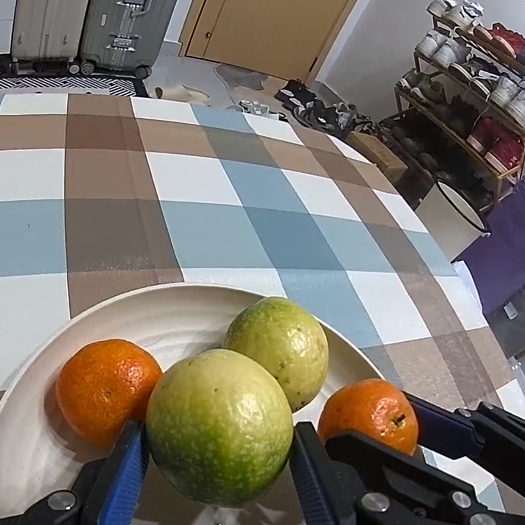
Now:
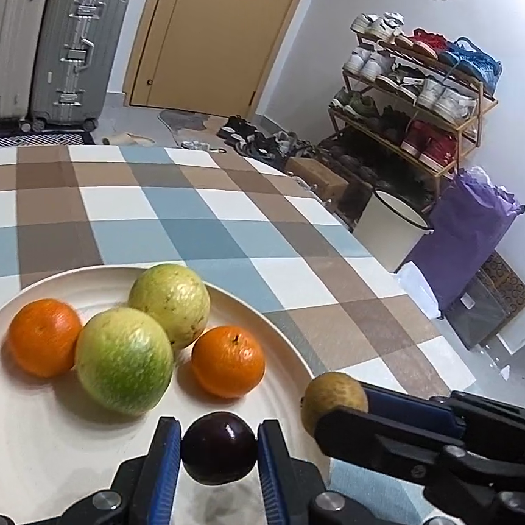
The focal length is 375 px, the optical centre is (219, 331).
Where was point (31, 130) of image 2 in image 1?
[79, 72]
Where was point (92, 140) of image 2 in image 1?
[145, 89]
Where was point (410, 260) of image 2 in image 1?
[462, 259]
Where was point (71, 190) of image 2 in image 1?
[135, 156]
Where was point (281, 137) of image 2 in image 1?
[341, 108]
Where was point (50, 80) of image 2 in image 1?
[103, 23]
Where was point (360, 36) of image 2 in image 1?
[436, 20]
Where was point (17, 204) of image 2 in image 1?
[66, 169]
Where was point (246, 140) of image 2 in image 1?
[304, 106]
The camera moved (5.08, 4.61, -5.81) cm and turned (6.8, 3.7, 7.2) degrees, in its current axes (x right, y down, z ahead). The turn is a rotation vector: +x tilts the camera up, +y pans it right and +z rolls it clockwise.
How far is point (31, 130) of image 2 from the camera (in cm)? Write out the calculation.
Same point in image 1: (79, 72)
Lens distortion: too large to triangulate
Depth ≈ 152.9 cm
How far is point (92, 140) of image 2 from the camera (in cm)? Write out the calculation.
Same point in image 1: (145, 89)
Lens distortion: too large to triangulate
Depth ≈ 157.2 cm
